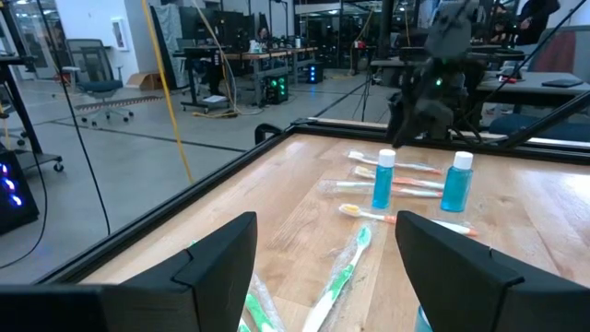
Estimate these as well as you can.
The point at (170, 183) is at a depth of 234.4 centimeters.
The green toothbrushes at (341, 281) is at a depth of 32.2 centimeters.
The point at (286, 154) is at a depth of 68.5 centimeters.
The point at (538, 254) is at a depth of 36.2 centimeters.
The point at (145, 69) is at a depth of 492.0 centimeters.
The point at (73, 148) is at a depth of 311.6 centimeters.
